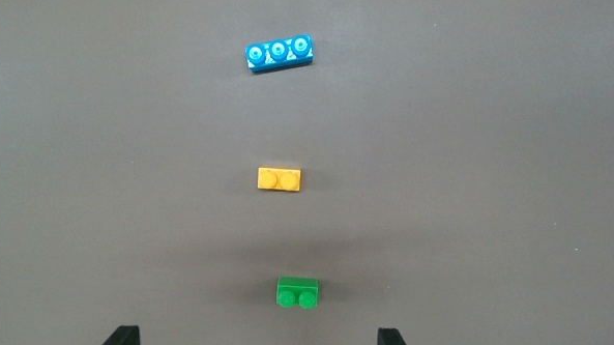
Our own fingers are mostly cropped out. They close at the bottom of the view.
Input: How far forward until the jaws are level with the yellow block?
Output: 433 mm
